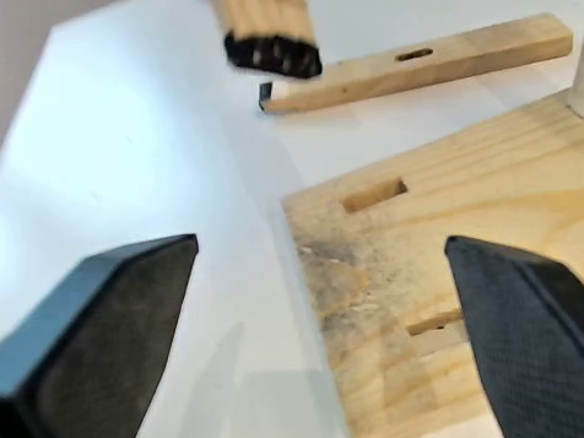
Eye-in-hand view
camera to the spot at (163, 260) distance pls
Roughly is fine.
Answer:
roughly 3 inches
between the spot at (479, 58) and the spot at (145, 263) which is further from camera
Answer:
the spot at (479, 58)
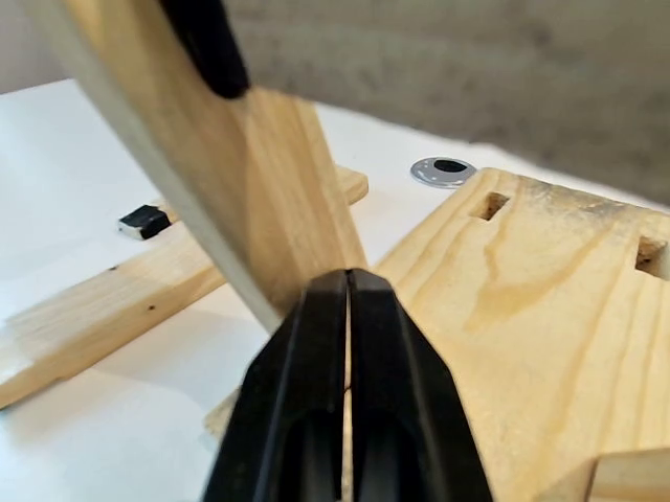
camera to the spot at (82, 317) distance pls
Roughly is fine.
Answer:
roughly 6 inches
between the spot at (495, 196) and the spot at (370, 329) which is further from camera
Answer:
the spot at (495, 196)
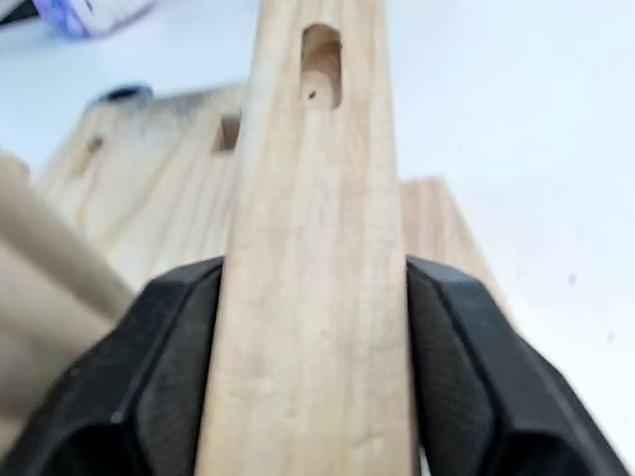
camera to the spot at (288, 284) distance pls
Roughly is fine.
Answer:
roughly 3 inches
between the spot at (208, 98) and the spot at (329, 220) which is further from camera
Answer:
the spot at (208, 98)
